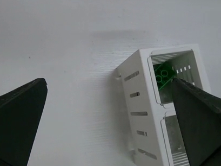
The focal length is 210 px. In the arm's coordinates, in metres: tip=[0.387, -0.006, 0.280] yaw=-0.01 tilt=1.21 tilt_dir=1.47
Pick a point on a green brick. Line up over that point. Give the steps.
Green brick: pixel (164, 75)
Spot straight below the gripper: (80, 110)
Error right in the picture ≈ 0.149 m
Error up in the picture ≈ 0.061 m
Picture right, in the arm's axes = (cos(yaw), sin(yaw)) = (cos(-0.01), sin(-0.01)) = (1.000, -0.010)
Picture up, in the arm's axes = (-sin(yaw), cos(yaw)) = (0.010, 1.000)
Move = error right * picture right + error up * picture up = 0.149 * (1.000, -0.010) + 0.061 * (0.010, 1.000) = (0.150, 0.060) m
Goal = tip + move = (0.387, -0.006) + (0.150, 0.060) = (0.537, 0.054) m
Distance to move = sqrt(0.150^2 + 0.060^2) = 0.162 m
Lined up before the move (within 0.02 m)? 0.162 >= 0.02, so no
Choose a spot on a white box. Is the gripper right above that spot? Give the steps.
White box: pixel (166, 111)
Spot straight below the gripper: (80, 110)
Error right in the picture ≈ 0.111 m
Error up in the picture ≈ -0.009 m
Picture right, in the arm's axes = (cos(yaw), sin(yaw)) = (cos(-0.01), sin(-0.01)) = (1.000, -0.010)
Picture up, in the arm's axes = (-sin(yaw), cos(yaw)) = (0.010, 1.000)
Move = error right * picture right + error up * picture up = 0.111 * (1.000, -0.010) + (-0.009) * (0.010, 1.000) = (0.111, -0.010) m
Goal = tip + move = (0.387, -0.006) + (0.111, -0.010) = (0.498, -0.016) m
Distance to move = sqrt(0.111^2 + (-0.010)^2) = 0.111 m
Lined up (within 0.02 m)? 0.111 >= 0.02, so no
